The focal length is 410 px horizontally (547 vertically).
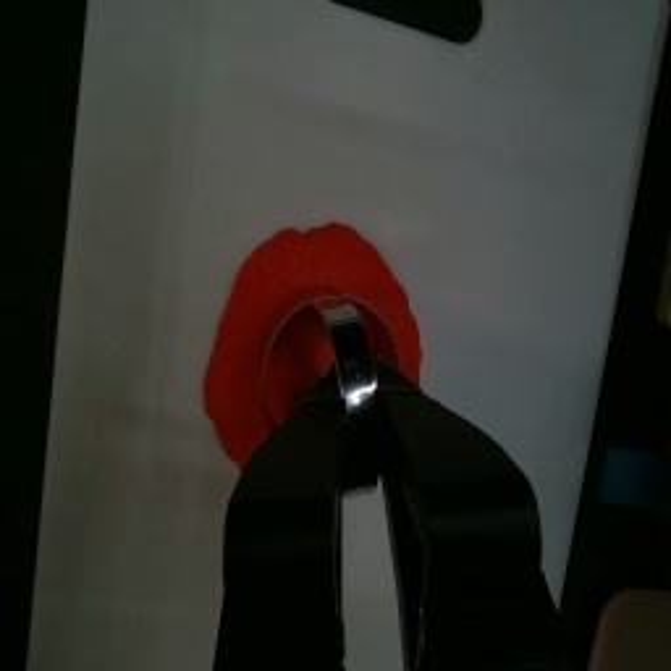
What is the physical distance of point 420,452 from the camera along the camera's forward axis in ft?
0.282

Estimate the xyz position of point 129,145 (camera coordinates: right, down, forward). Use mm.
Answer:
(-95, -64, 186)

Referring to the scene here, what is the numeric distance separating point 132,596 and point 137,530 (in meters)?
0.024

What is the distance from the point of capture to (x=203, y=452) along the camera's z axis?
19.7 centimetres

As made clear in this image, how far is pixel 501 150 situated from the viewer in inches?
8.25

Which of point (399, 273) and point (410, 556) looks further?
point (399, 273)

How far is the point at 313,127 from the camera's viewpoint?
196 mm

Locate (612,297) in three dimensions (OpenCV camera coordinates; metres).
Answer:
(0.149, -0.015, 0.222)

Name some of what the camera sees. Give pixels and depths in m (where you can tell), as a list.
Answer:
- dough (305, 355): 0.198 m
- cookie cutter (349, 352)

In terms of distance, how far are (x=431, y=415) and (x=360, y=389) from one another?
0.020 meters

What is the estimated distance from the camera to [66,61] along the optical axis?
181 mm

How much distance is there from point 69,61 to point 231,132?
0.073 meters

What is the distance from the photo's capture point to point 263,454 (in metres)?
0.088

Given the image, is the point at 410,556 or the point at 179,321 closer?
the point at 410,556

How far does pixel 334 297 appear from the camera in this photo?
19.8 cm

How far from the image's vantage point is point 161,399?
193 mm

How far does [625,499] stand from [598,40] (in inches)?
7.39
